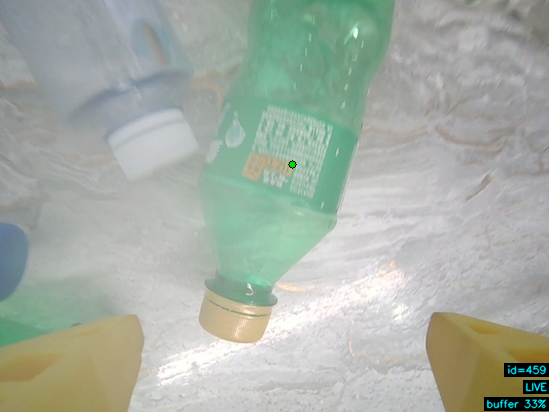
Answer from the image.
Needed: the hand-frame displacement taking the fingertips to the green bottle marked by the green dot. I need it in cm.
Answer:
0.3 right / 3.4 up / 4.4 forward
